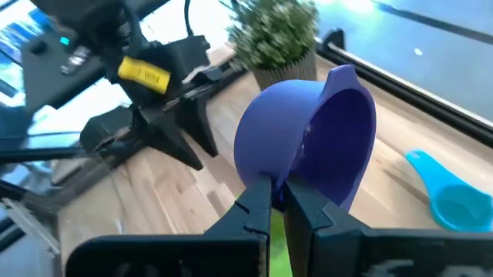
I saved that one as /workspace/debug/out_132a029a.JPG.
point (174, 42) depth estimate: 22.7 centimeters
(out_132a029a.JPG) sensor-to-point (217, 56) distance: 70.3 centimeters
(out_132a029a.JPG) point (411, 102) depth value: 46.6 centimeters
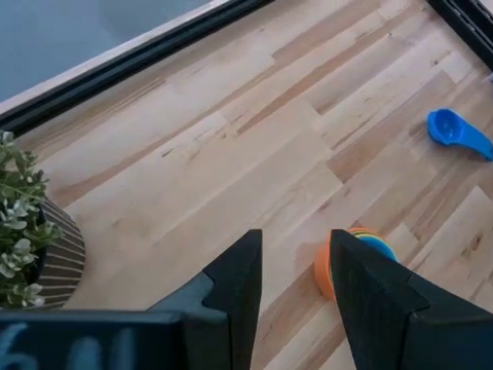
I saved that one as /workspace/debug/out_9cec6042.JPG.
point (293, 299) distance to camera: 37.8 centimeters
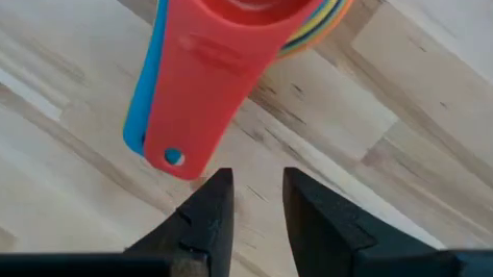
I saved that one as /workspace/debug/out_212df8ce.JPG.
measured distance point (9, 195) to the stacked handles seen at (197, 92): 18.8 centimeters
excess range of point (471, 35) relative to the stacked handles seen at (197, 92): 5.4 centimeters
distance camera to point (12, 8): 19.5 centimeters
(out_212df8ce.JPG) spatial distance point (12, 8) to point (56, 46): 3.5 centimeters
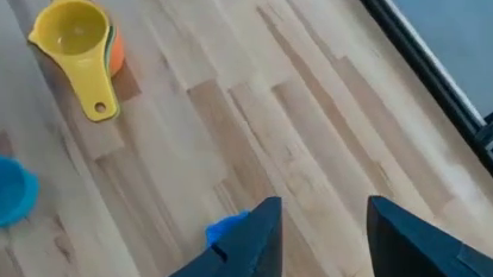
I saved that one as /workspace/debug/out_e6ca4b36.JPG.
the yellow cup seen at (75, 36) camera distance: 45.7 centimeters
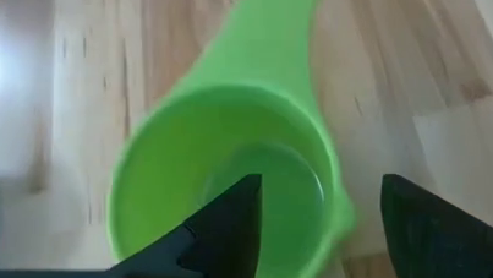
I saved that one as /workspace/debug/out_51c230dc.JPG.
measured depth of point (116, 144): 20.7 centimeters
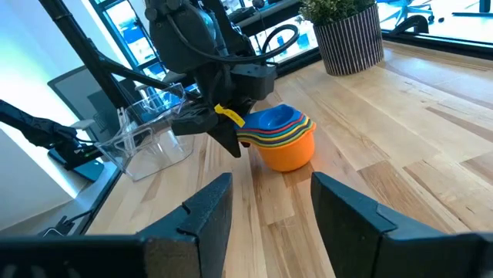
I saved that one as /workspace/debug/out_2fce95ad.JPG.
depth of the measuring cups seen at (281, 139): 32.6 centimeters
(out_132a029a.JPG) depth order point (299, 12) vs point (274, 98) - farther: point (299, 12)
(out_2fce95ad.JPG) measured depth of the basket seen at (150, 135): 48.6 centimeters
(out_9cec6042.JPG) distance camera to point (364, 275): 7.6 centimeters
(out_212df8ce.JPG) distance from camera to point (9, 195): 23.1 centimeters
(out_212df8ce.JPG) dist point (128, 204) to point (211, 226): 17.8 centimeters
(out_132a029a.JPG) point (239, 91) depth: 62.6 centimeters
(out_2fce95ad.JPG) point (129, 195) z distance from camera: 49.1 centimeters
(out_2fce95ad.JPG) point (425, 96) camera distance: 37.8 centimeters
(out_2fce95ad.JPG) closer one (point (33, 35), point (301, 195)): point (301, 195)
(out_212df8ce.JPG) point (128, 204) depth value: 22.7 centimeters
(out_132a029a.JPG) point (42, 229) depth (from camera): 51.6 centimeters
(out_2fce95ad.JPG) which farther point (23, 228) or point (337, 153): point (23, 228)
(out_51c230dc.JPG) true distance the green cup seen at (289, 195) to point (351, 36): 8.1 centimeters
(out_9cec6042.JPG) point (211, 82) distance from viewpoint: 44.1 centimeters
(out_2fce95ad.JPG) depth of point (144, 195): 46.7 centimeters
